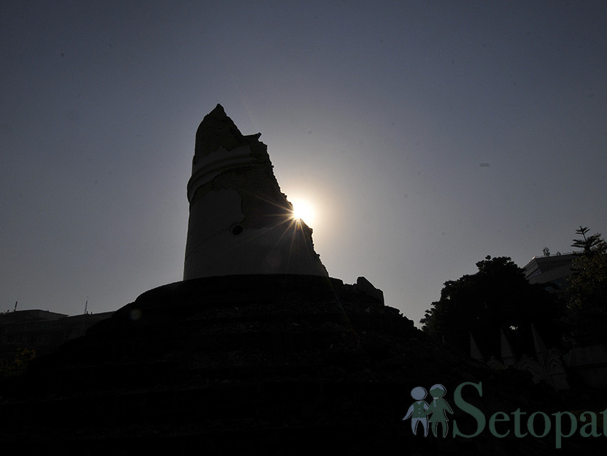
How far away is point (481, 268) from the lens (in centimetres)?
3148

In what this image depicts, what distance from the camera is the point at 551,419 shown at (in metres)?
4.90

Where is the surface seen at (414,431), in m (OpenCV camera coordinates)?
(1.18, 2.16, 3.96)

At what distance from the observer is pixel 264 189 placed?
366 inches

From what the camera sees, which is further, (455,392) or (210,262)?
(210,262)

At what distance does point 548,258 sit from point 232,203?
6064 centimetres

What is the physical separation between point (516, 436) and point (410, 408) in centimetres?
125

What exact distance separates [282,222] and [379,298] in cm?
316

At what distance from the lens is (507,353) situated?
65.8 feet

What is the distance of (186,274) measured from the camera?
8.94m

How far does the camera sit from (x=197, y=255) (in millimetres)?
8872

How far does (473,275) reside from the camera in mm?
31711

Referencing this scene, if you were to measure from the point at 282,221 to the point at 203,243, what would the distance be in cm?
202

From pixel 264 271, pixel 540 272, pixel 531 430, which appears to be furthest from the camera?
pixel 540 272

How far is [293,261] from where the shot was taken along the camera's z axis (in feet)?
28.4

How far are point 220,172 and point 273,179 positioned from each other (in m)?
1.40

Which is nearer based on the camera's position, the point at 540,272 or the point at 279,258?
the point at 279,258

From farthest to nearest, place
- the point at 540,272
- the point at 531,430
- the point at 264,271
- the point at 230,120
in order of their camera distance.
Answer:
the point at 540,272 > the point at 230,120 > the point at 264,271 > the point at 531,430

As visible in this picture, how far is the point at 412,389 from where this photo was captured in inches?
180

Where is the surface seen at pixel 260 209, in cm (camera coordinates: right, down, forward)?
(-107, -46, 900)

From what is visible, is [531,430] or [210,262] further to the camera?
[210,262]

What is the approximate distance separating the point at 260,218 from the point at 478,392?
5667mm

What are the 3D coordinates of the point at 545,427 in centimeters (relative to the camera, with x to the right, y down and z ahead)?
(295, 244, 460)
